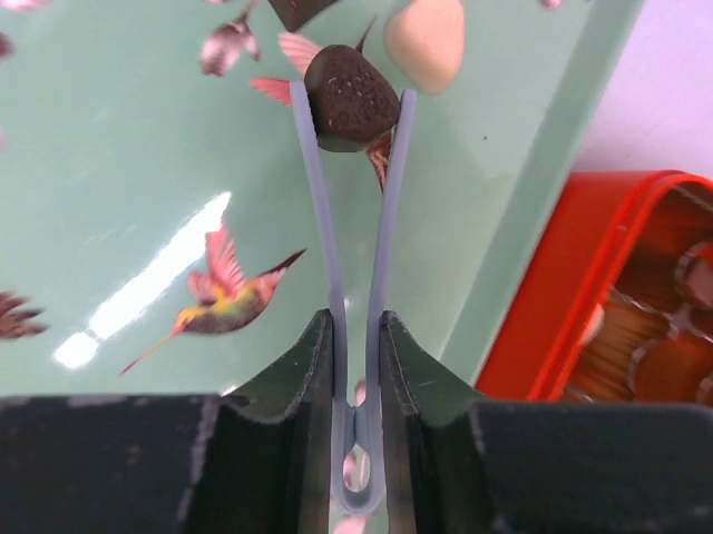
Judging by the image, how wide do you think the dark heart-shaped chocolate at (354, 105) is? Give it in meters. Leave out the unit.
0.026
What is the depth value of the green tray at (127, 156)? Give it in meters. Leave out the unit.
0.154
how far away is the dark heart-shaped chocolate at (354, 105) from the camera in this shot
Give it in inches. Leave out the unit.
5.1
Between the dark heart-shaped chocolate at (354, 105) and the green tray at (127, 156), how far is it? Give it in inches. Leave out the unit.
3.4
